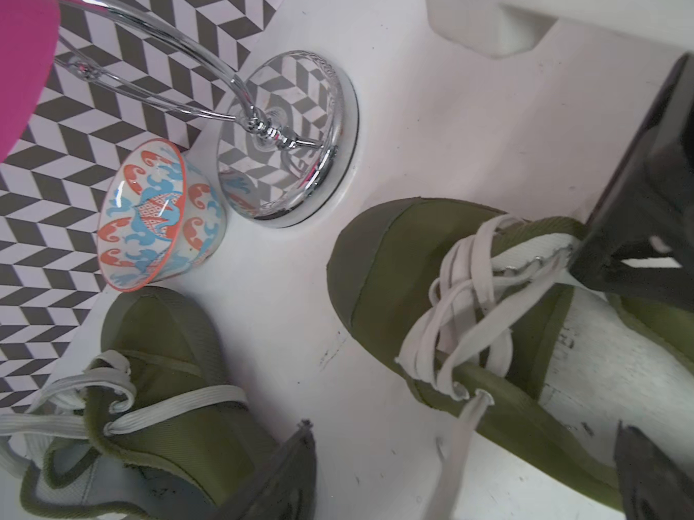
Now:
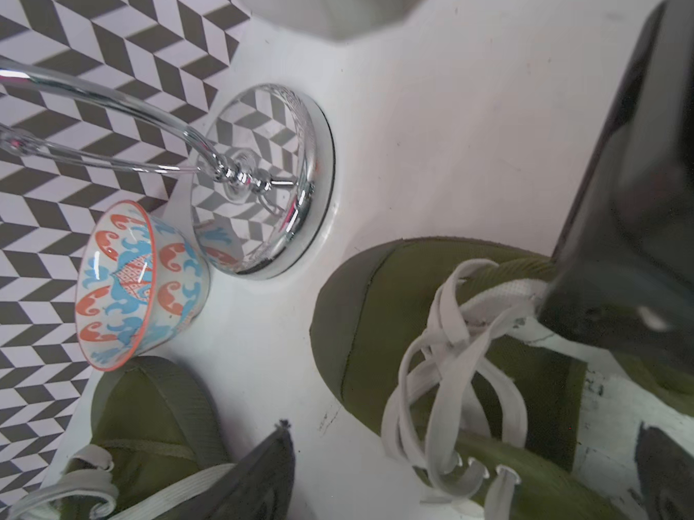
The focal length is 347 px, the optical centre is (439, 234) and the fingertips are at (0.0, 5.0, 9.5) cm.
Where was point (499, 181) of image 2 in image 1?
[505, 160]
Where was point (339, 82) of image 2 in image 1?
[369, 59]
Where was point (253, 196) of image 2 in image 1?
[278, 151]
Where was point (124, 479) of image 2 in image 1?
[139, 383]
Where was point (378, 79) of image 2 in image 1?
[406, 61]
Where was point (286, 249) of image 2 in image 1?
[304, 203]
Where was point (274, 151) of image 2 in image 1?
[295, 117]
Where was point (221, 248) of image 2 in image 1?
[240, 196]
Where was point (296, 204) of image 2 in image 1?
[318, 165]
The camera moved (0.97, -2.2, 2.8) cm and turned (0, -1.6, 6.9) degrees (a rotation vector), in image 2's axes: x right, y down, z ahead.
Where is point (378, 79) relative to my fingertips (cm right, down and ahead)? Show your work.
Match in image 1: (406, 61)
Lens distortion: small, but non-square pixels can throw off triangulation
Depth: about 24.6 cm
Right of the camera: about -4.3 cm
Down from the camera: about -10.4 cm
From the fingertips = (right, down, depth) - fingertips = (-4.3, -10.4, 24.6) - (0.0, 5.0, 9.5) = (-4.3, -15.4, 15.1) cm
Would the fingertips close on that exact spot? no
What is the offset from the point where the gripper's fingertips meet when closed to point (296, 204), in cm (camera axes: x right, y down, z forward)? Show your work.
Match in image 1: (318, 165)
Lens distortion: small, but non-square pixels can throw off triangulation
Depth: about 24.4 cm
Right of the camera = (x - centre x) * depth / focal length = (296 - 439) * 24.4 / 347 = -10.1 cm
Down from the camera = (y - centre y) * depth / focal length = (204 - 234) * 24.4 / 347 = -2.1 cm
From the fingertips = (right, down, depth) - fingertips = (-10.1, -2.1, 24.4) - (0.0, 5.0, 9.5) = (-10.1, -7.1, 14.9) cm
Would the fingertips close on that exact spot? no
